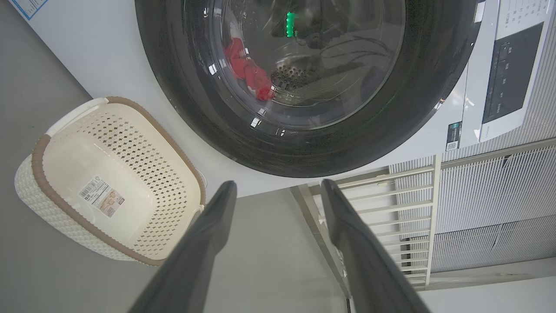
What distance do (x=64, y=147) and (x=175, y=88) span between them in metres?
0.258

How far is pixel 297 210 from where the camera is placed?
70.35 inches

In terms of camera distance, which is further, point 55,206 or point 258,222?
point 258,222

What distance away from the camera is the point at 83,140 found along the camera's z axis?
0.426 meters

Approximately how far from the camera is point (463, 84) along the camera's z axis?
1.154 ft

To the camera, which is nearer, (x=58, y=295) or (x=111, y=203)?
(x=58, y=295)

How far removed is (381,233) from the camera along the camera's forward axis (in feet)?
6.622

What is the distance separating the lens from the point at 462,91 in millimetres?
359

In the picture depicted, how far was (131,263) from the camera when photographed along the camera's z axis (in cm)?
46.3

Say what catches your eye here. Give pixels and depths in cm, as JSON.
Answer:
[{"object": "perforated steel drum", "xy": [291, 75], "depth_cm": 43.7}]

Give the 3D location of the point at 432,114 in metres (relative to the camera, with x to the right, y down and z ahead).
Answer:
(0.247, -0.089, 0.331)

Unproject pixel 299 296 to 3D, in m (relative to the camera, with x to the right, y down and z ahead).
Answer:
(0.131, 0.811, 1.330)

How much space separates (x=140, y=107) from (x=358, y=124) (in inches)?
16.74

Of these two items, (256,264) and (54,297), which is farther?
(256,264)

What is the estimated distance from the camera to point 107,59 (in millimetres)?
381

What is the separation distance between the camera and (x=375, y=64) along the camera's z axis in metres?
0.353

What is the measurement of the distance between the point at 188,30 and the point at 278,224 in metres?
1.162

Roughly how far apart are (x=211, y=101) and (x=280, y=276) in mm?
1060
